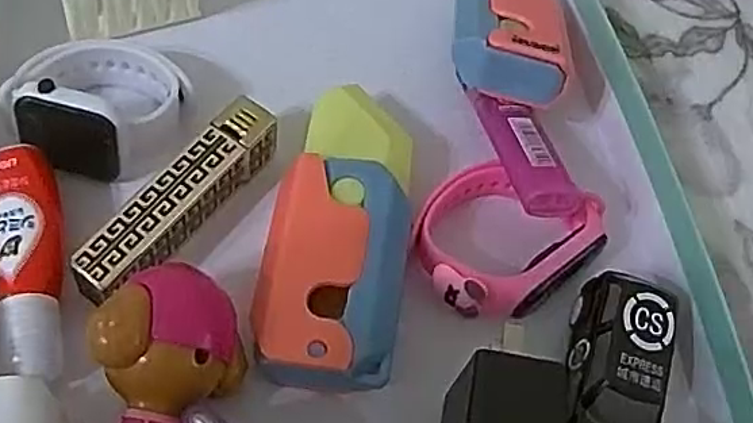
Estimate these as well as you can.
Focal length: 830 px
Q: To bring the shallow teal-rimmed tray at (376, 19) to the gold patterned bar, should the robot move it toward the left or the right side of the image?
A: Left
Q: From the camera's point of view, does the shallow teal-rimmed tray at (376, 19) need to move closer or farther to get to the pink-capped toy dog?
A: Closer
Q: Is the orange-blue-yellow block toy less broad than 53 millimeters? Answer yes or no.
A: Yes
